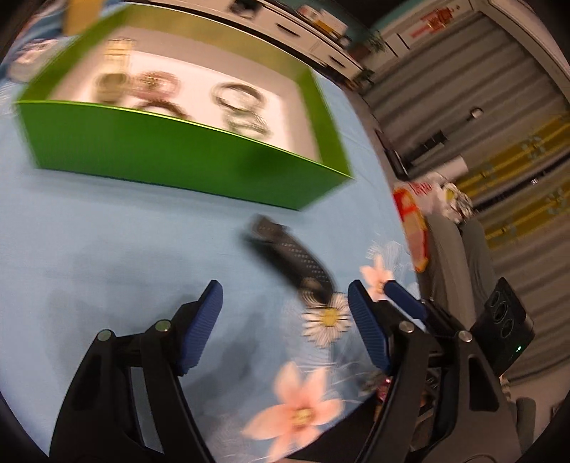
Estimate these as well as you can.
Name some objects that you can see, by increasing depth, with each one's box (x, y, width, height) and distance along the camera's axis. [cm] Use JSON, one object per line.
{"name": "pink bracelet", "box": [130, 71, 50, 29], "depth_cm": 16.7}
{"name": "dark brown bracelet", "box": [133, 99, 58, 21], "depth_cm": 18.0}
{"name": "dark brown bracelet", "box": [212, 83, 53, 30], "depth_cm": 22.5}
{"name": "plastic bag", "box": [395, 178, 78, 46], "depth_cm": 94.5}
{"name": "white drawer cabinet", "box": [310, 41, 51, 38], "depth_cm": 153.0}

